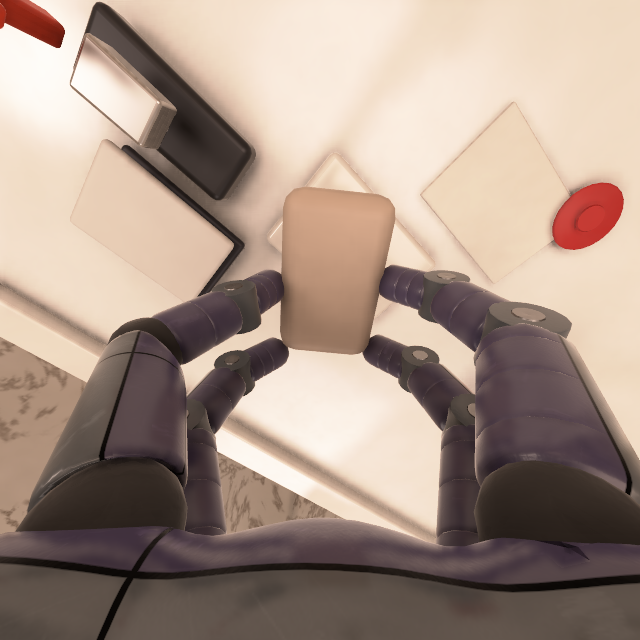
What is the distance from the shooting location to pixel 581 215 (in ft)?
0.840

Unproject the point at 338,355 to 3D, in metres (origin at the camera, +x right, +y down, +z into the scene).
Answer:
(0.026, 0.050, 0.359)

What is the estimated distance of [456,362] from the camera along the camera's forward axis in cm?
35.9

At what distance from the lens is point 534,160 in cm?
24.2

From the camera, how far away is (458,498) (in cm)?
7.7

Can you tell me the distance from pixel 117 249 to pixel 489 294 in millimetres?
311

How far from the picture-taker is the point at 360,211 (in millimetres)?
116

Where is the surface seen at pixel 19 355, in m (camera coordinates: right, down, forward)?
(-1.358, 0.160, 1.162)

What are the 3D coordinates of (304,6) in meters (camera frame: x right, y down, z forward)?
(-0.012, -0.246, 0.202)

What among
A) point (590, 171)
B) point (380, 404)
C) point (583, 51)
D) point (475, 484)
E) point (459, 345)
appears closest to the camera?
point (475, 484)

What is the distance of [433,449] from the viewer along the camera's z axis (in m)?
0.448

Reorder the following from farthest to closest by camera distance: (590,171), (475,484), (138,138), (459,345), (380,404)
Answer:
(380,404) > (459,345) > (590,171) > (138,138) > (475,484)

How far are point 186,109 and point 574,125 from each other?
33.9 centimetres

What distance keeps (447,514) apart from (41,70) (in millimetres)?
420

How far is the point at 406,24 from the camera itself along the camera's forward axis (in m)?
0.205

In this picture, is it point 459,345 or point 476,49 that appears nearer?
point 476,49

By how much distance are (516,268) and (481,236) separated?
6.3 centimetres

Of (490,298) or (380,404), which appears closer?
(490,298)

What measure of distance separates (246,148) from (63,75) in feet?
0.571

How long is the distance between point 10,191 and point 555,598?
0.458m

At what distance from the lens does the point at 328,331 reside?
0.145 meters

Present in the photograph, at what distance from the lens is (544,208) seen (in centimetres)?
26.0
